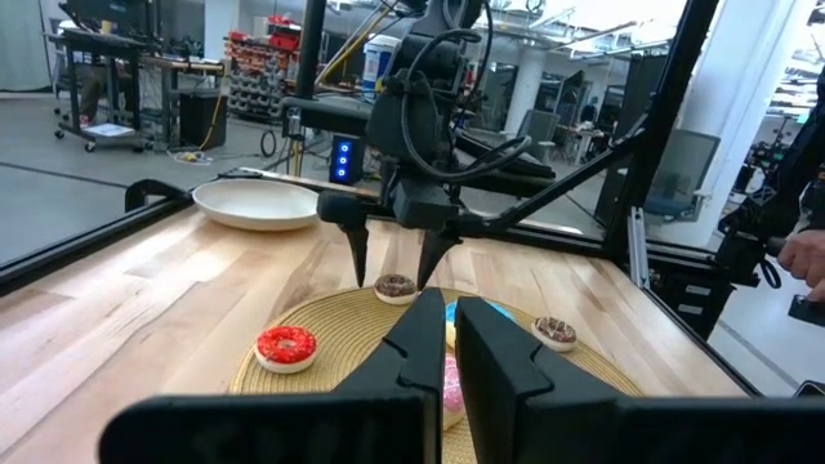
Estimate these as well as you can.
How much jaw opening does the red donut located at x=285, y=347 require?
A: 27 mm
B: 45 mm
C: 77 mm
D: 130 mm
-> B
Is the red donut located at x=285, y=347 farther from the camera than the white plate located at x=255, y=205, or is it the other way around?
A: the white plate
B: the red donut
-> A
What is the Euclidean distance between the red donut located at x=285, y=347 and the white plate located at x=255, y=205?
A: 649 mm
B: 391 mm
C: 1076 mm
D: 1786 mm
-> B
